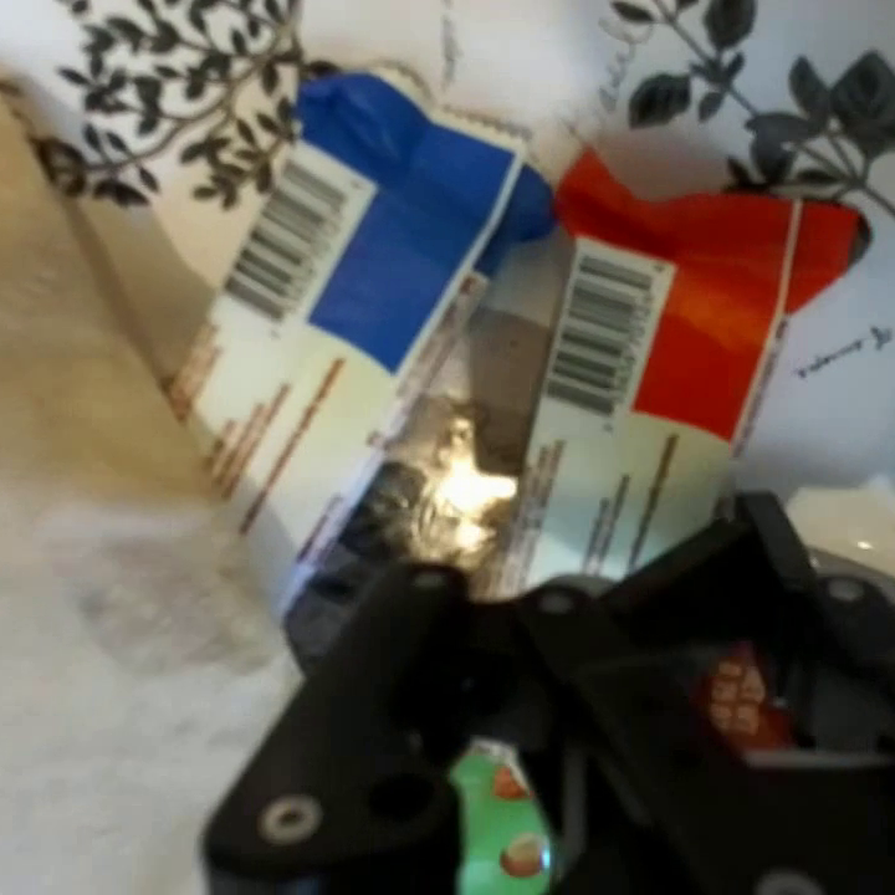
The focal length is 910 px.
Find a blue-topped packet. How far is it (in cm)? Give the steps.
Location: (405, 200)
Edges: (210, 470), (457, 113)
Size in the image = √((457 - 210)² + (470 - 113)²) = 434 px
True size ≈ 7.4 cm
Distance = focal length · true size / size in the image = 910 · 7.4 / 434 = 15.5 cm
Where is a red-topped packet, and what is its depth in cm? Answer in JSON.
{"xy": [699, 265], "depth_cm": 15.0}
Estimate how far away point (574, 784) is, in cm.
10.8
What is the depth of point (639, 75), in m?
0.143
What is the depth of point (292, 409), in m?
0.156
